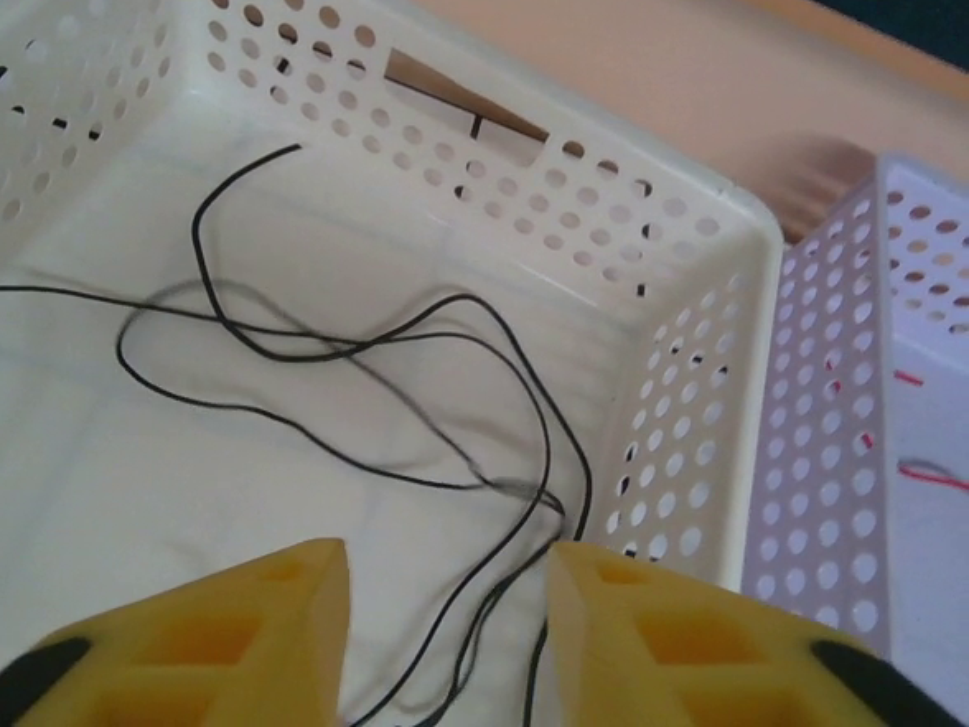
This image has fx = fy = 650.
What's the distance from my viewpoint to the white basket at pixel (88, 109), in millimeters? Just the number.
235
In the left-right direction, how far is the white basket at pixel (88, 109) from the fingers, in millimeters? Just the number. Use signs: + is right.
-130
Estimate the vertical offset, in the gripper frame, from the end-effector axis to the white basket at pixel (88, 109). (in millimeters) Just the number. Count down as positive.
-41
